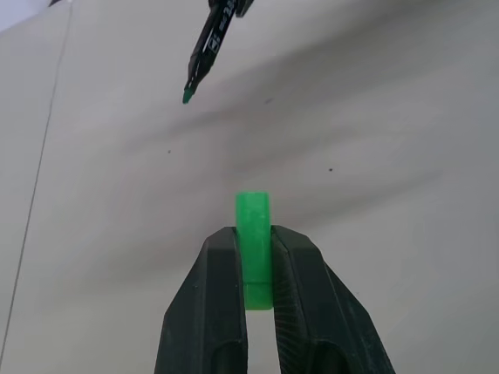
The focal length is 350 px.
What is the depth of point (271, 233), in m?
0.094
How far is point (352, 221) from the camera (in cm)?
17.2
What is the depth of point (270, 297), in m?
0.088
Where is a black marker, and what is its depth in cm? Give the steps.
Location: (216, 25)
Edges: (196, 45), (216, 54)
Size in the image = sqrt((216 - 196)^2 + (54 - 45)^2) = 22 px
Real size: about 1.2 cm
Depth = focal length * real size / size in the image = 350 * 1.2 / 22 = 19.1 cm
